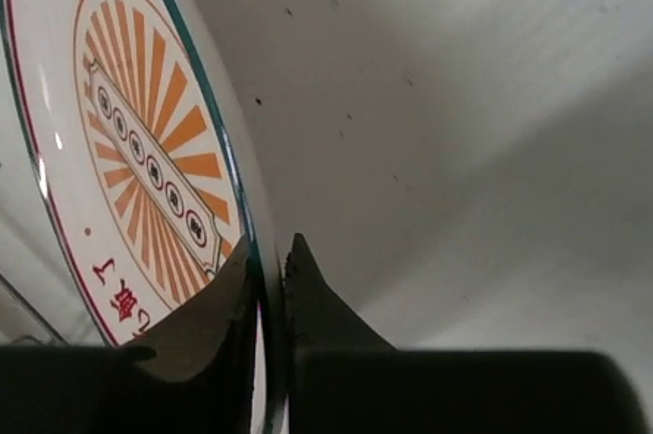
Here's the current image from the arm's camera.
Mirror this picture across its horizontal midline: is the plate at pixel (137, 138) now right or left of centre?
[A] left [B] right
A

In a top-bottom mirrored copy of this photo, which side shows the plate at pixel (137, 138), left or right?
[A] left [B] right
A

